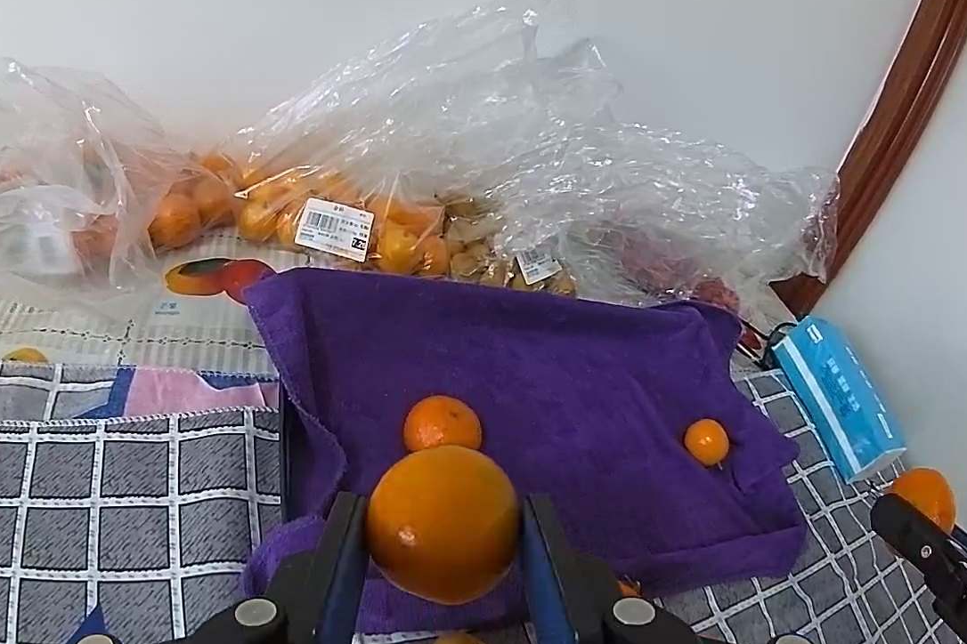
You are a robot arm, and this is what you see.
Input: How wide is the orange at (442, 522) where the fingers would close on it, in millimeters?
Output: Approximately 32 mm.
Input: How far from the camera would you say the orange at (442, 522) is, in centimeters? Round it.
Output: The depth is 10 cm.
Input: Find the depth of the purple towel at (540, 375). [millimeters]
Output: I'd estimate 373 mm.
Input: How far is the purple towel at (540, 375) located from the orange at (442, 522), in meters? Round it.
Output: That's roughly 0.28 m.
